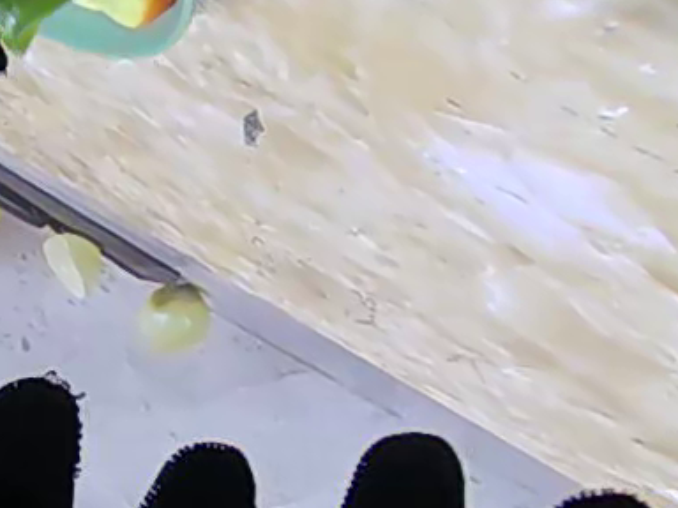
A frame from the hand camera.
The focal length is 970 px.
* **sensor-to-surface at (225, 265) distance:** 54.0 centimeters
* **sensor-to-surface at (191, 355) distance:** 60.7 centimeters
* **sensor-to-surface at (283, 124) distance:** 33.2 centimeters
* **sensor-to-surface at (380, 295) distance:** 43.5 centimeters
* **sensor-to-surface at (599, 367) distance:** 37.6 centimeters
